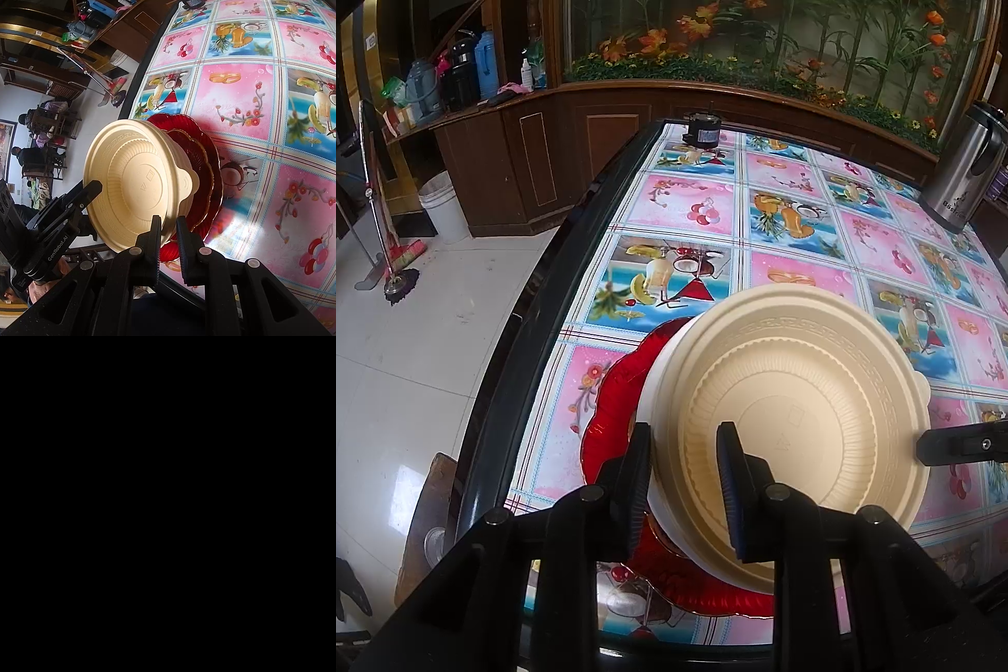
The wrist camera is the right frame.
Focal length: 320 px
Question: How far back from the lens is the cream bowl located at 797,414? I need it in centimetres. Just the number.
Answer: 16.1

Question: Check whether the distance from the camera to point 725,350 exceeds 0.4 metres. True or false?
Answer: False.

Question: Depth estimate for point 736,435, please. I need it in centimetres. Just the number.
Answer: 10.5

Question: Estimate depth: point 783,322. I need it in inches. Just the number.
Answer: 6.4

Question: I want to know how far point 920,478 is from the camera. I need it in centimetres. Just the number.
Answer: 11.2

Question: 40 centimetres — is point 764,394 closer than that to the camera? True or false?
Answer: True.

